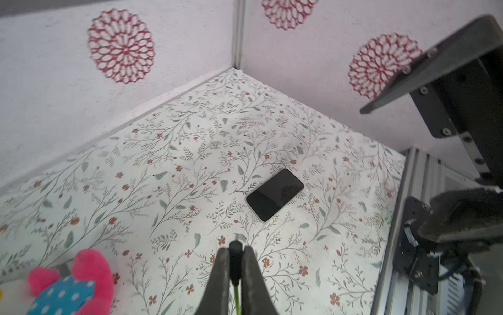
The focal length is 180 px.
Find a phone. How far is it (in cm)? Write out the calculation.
Pixel: (276, 192)
Edges: (253, 211), (295, 176)
Apparent span = √((295 - 253)² + (211 - 176)²) = 55 px
True span ≈ 13.6 cm
Depth = focal length × true span / apparent span = 180 × 13.6 / 55 = 44.5 cm
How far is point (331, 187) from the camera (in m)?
0.447
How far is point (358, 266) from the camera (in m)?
0.345
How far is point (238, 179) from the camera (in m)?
0.442
